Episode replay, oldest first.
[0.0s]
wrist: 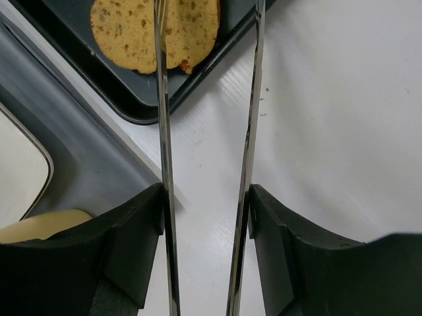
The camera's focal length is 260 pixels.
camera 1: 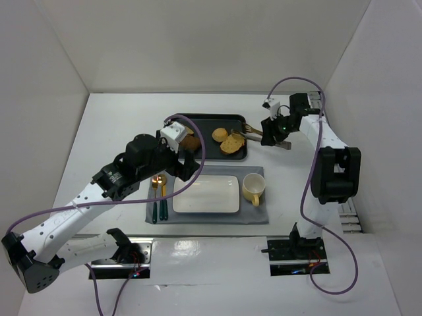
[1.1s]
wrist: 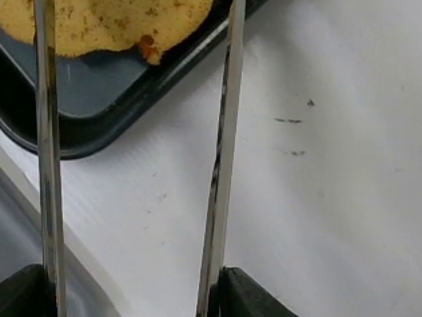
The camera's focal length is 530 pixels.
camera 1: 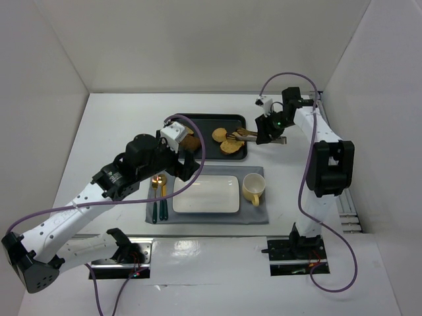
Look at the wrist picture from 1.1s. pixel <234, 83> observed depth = 230 mm
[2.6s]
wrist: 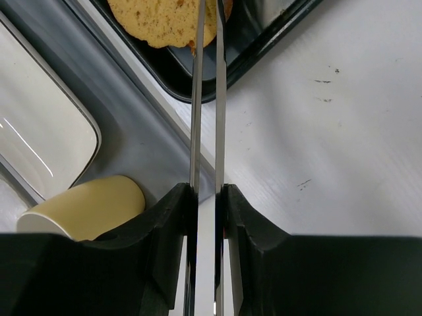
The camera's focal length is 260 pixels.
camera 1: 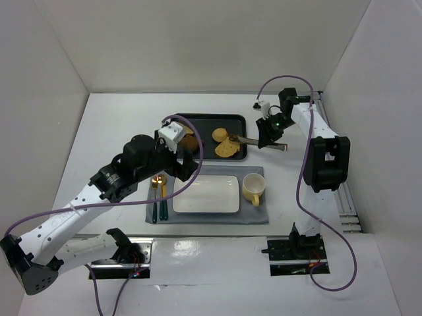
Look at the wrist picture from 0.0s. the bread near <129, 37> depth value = 214 mm
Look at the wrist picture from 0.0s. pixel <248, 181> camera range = 236 mm
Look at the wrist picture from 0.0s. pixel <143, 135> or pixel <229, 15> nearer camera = pixel <229, 15>
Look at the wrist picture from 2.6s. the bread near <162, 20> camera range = 193 mm
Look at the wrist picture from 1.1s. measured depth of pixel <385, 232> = 233 mm
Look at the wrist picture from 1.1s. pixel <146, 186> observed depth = 246 mm
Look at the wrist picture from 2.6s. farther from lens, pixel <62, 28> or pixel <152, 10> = pixel <62, 28>
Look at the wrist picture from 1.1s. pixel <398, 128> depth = 226 mm
